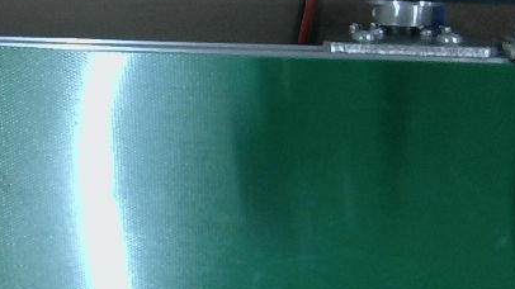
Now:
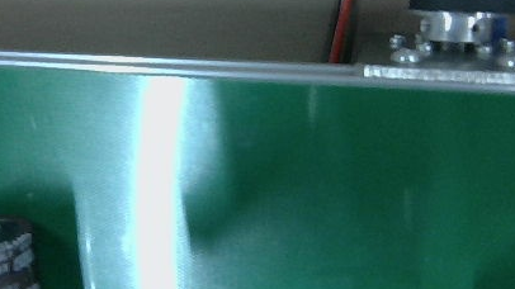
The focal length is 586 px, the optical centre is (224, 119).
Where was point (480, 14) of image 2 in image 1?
[422, 3]
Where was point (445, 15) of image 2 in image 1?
[395, 4]
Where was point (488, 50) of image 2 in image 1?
[430, 33]
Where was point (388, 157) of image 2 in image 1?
[351, 118]
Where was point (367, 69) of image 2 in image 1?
[333, 45]
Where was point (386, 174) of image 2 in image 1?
[350, 132]
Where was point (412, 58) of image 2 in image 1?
[369, 37]
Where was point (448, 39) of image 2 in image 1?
[397, 24]
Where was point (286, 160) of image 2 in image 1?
[267, 123]
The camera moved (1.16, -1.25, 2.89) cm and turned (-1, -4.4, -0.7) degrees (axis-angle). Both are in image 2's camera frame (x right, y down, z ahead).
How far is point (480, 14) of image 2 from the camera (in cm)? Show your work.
Match in image 1: (422, 3)
Lens distortion: small
Corrected for the turn = (422, 3) rotated by (1, 4.4, 0.7) degrees = (476, -9)
Disparity in y = -9 - 14 = -23 px
Pixels from centre = -9 - 119 = -128 px
Depth = (focal length × move down - pixels from centre × move ahead) / disparity = (586 × (-1.25) - (-128) × 2.89) / (-23) = (-732.5 - (-369.92)) / (-23) = -362.58 / (-23) = 15.8 cm
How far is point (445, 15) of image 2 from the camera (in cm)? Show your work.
Match in image 1: (395, 4)
Lens distortion: small
Corrected for the turn = (395, 4) rotated by (1, 4.4, 0.7) degrees = (447, -7)
Disparity in y = -7 - 15 = -22 px
Pixels from centre = -7 - 119 = -126 px
Depth = (focal length × move down - pixels from centre × move ahead) / disparity = (586 × (-1.25) - (-126) × 2.89) / (-22) = (-732.5 - (-364.14)) / (-22) = -368.36 / (-22) = 16.7 cm
